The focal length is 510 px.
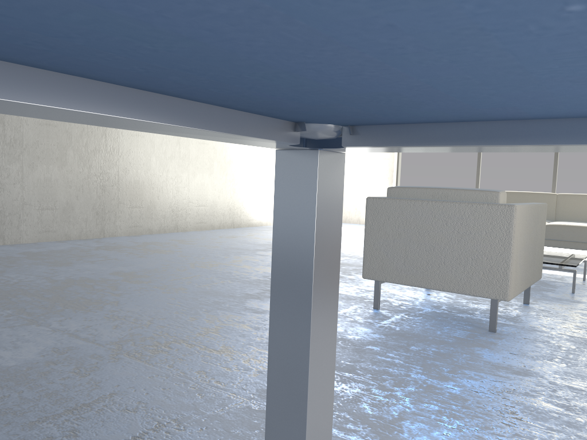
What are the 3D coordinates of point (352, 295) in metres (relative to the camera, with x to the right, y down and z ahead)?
(0.35, 0.45, 3.01)

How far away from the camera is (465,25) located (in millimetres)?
315

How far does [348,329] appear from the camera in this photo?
7.56 ft

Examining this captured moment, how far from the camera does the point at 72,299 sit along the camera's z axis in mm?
2644

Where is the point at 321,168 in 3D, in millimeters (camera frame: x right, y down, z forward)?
(53, -99, 967)

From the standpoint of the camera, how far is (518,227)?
2316 mm

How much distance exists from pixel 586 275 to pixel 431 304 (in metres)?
2.00

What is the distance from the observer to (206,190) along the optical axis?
6455 millimetres

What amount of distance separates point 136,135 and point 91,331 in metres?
3.78

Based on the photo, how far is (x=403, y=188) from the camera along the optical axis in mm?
2627

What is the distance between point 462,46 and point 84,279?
3.18m

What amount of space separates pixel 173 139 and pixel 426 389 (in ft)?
16.1

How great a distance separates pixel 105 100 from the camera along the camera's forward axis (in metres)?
0.56

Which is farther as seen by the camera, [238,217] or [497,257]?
[238,217]

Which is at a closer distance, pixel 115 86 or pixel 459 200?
pixel 115 86

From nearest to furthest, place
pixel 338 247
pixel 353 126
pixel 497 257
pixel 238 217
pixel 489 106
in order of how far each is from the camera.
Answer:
pixel 489 106, pixel 353 126, pixel 338 247, pixel 497 257, pixel 238 217

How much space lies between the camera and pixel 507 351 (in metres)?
2.08

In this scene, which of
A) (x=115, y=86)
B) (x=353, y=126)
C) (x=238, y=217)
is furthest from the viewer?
(x=238, y=217)

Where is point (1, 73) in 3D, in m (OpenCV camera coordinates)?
(-0.27, -0.14, 0.47)

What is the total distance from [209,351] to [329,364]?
3.23 feet

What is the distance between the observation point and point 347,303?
110 inches

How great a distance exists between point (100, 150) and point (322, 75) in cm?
514

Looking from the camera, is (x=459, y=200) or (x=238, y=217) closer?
(x=459, y=200)
